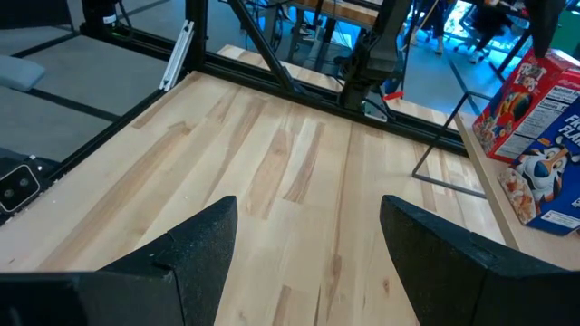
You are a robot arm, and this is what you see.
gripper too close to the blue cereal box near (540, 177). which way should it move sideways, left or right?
left
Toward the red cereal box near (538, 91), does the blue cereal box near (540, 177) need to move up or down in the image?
up
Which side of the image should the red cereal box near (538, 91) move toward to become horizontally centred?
left
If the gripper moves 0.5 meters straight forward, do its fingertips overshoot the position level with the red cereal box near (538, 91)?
yes
